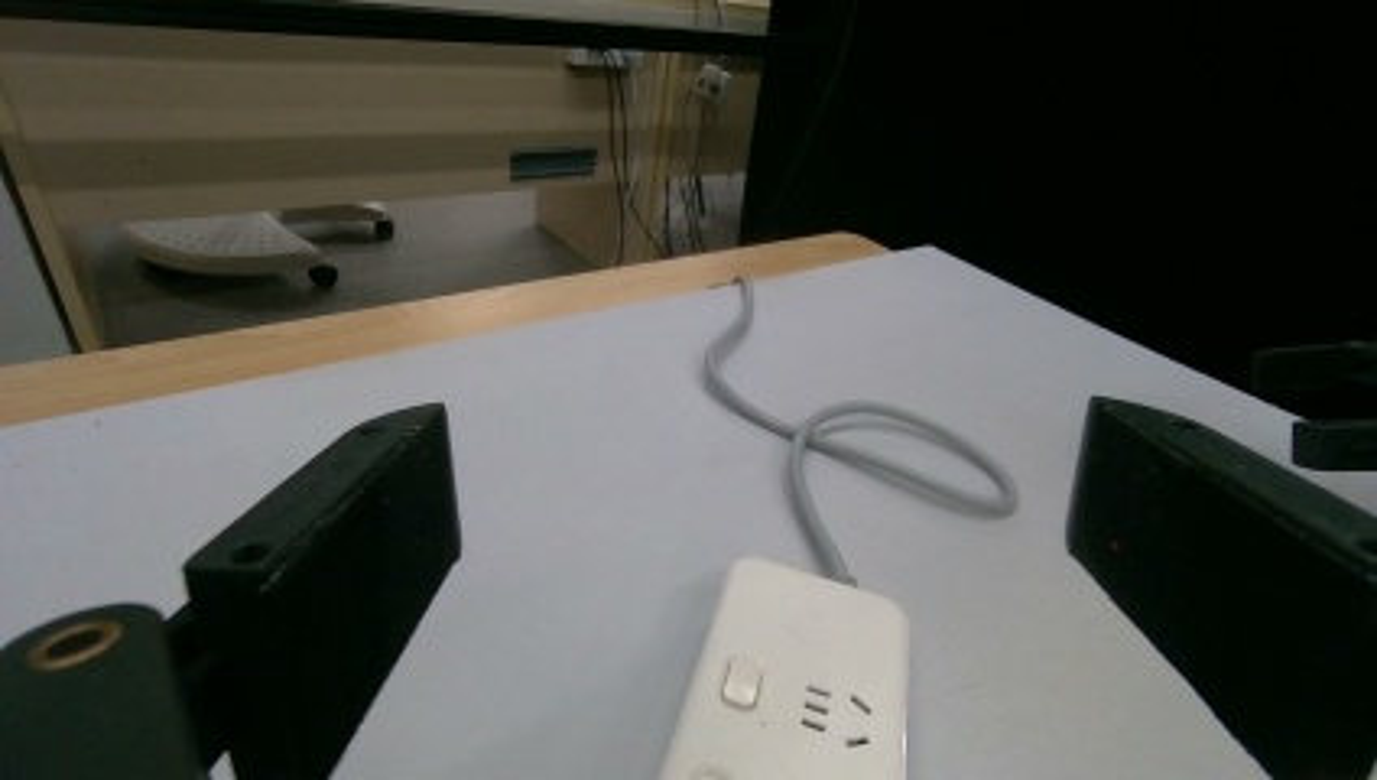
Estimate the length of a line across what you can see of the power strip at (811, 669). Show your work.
Physical span ≈ 7.5 cm
Opposite edges: (696, 669), (907, 669)
Span in the image = 907 - 696 = 211 px
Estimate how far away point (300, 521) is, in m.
0.067
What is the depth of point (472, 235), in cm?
202.0
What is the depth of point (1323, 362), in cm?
38.7
